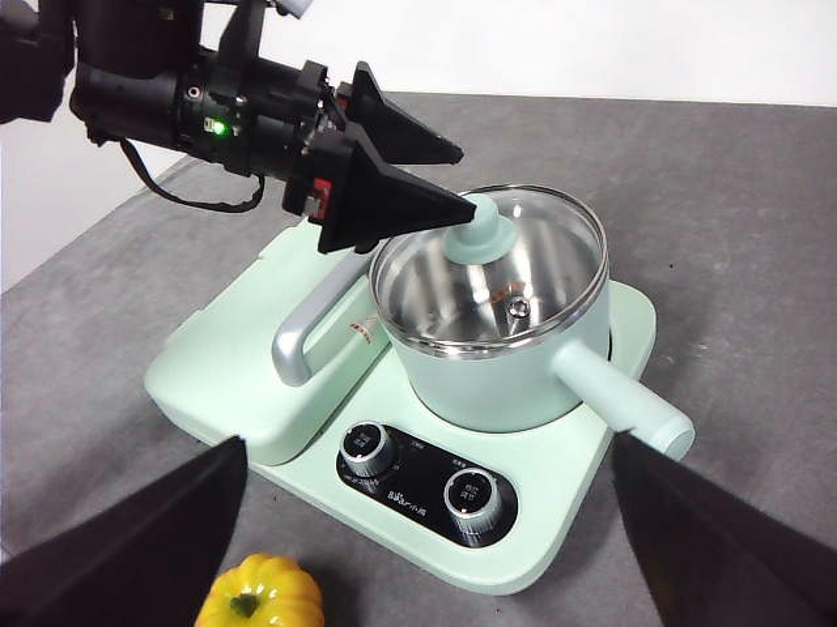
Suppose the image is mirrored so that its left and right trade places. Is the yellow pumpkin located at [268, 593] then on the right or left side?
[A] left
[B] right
B
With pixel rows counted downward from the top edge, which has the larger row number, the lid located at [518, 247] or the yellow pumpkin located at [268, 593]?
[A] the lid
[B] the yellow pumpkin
B
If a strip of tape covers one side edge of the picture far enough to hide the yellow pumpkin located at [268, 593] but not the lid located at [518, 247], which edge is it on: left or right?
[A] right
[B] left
B
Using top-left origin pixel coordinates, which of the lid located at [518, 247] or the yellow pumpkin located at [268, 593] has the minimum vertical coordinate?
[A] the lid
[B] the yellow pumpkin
A
